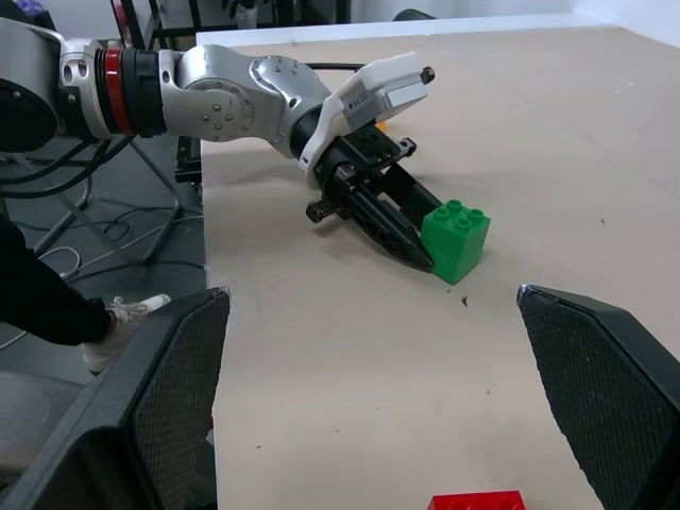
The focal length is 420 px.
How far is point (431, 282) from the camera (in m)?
0.264
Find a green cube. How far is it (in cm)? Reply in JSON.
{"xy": [454, 231], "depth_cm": 24.9}
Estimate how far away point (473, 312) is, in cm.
24.4
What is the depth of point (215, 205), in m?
0.333
